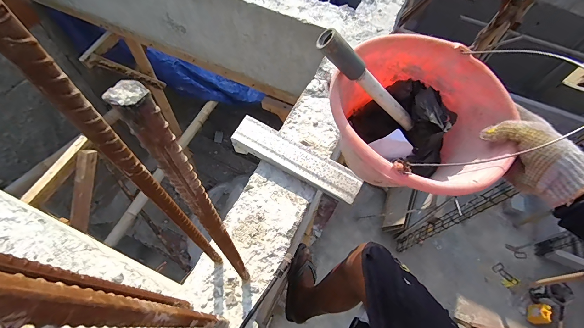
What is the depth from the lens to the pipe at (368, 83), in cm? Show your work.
Edges: (320, 34), (412, 125)
Physical size across the view ≈ 18.4 cm
Size in pixels = √((412 − 320)² + (125 − 34)²) = 129 px
Focal length ≈ 280 px
Depth = focal length × physical size / size in pixels = 280 × 18.4 / 129 = 39.9 cm
